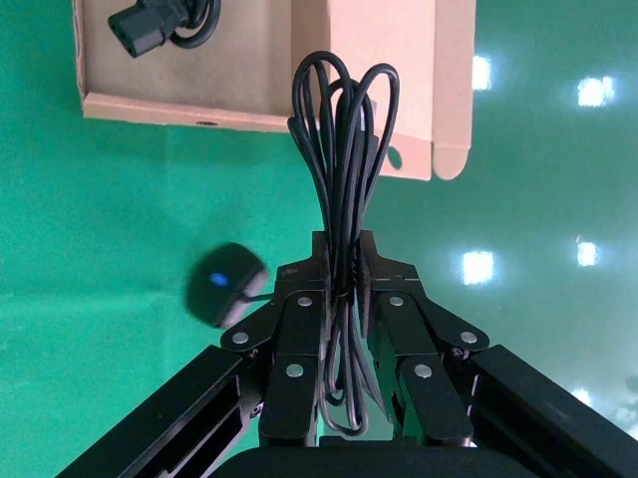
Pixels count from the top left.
From the viewpoint of this photo, point (217,74) is 35.7 centimeters away.
Between point (288,137) and point (556,451), the one that lies farther from the camera is point (288,137).
Point (568,21) appears at a camera distance of 56.7 centimeters.
In terms of distance to the camera, between point (58,401) and point (631,455) the larger belongs to point (58,401).
